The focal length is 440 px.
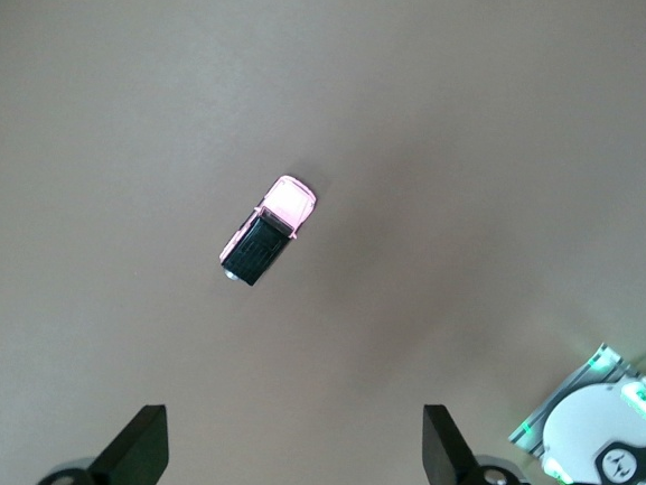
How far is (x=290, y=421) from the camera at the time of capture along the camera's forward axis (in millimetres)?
587

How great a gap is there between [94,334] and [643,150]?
2.316 ft

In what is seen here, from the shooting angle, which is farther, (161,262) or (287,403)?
(287,403)

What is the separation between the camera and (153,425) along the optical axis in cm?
13.8

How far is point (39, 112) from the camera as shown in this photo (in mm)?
452

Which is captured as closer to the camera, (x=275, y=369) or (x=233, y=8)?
(x=233, y=8)

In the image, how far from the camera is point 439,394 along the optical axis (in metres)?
0.60

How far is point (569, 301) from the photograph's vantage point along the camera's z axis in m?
0.57

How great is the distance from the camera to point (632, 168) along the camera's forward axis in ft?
1.74

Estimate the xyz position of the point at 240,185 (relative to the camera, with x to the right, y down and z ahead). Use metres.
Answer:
(-0.094, -0.065, 0.493)

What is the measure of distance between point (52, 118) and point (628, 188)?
0.68 m

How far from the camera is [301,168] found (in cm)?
49.5

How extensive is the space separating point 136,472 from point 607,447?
612mm

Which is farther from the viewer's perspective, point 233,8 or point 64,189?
point 64,189

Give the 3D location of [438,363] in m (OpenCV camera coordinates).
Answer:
(0.156, 0.164, 0.583)

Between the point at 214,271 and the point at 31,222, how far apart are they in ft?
0.68

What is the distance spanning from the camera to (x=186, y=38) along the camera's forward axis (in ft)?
1.46
